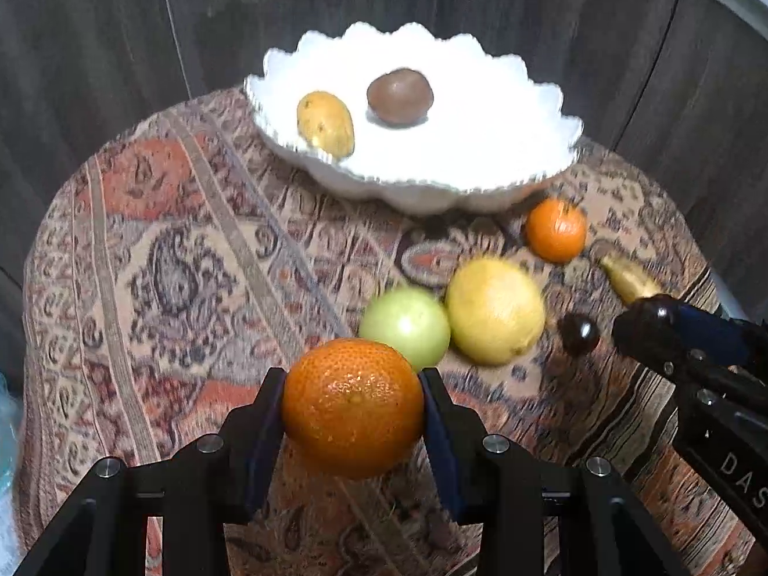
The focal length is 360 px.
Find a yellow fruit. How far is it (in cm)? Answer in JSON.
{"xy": [325, 123], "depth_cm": 26.0}
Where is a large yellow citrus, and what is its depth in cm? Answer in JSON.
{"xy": [494, 310], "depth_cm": 16.5}
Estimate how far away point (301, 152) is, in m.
0.20
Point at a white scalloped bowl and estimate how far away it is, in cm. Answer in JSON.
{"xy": [501, 164], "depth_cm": 28.4}
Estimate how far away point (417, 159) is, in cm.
28.9
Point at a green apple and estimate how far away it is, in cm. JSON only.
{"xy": [402, 324], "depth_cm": 16.9}
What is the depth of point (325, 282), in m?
0.23
